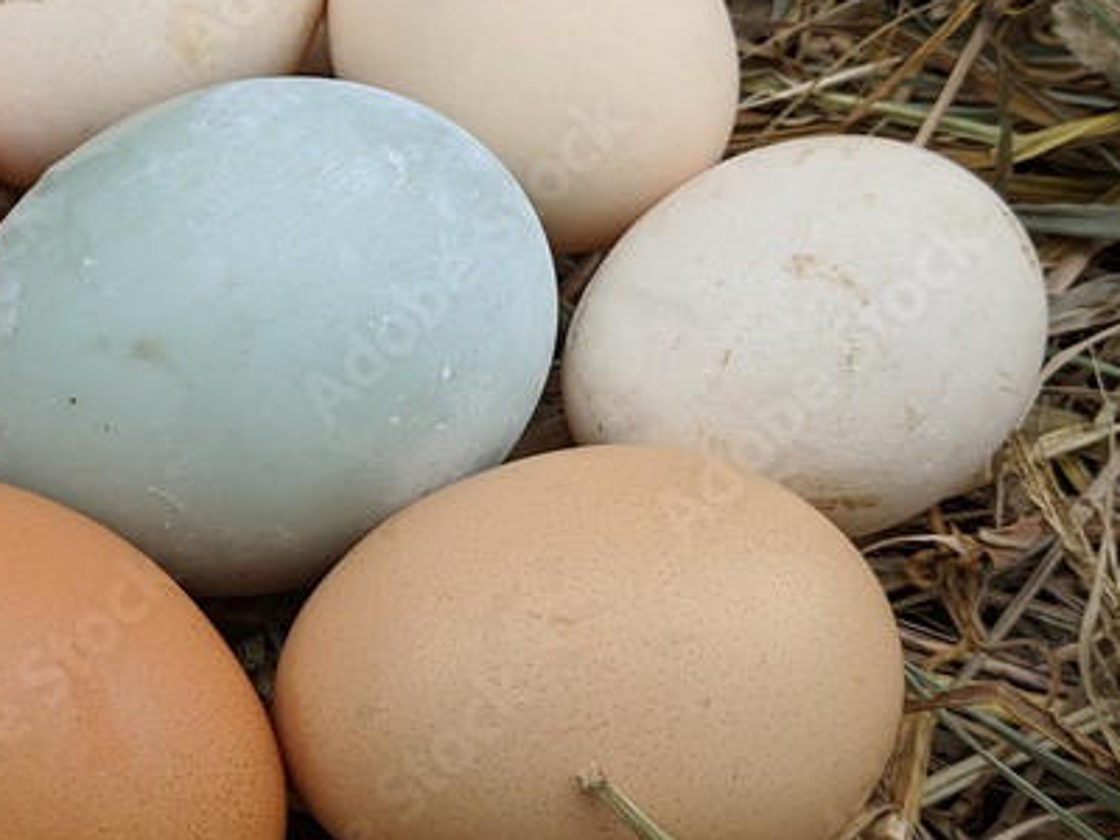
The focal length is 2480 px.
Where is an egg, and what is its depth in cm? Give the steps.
Position in the image: (595, 684)
Edge pixels: (275, 718), (897, 656)
Span in the image = sqrt((897 - 275)**2 + (718 - 656)**2) = 625 px
Real span ~ 5.7 cm
Depth = focal length * real span / span in the image = 2480 * 5.7 / 625 = 22.6 cm
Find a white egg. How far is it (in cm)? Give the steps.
Position in the image: (821, 323)
Edge pixels: (569, 334), (1045, 317)
Span in the image = sqrt((1045 - 569)**2 + (334 - 317)**2) = 476 px
Real span ~ 4.7 cm
Depth = focal length * real span / span in the image = 2480 * 4.7 / 476 = 24.5 cm
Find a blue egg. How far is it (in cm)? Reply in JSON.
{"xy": [256, 326], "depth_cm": 22.9}
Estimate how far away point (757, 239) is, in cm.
24.7
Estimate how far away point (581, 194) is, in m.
0.263
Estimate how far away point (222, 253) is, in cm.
23.0
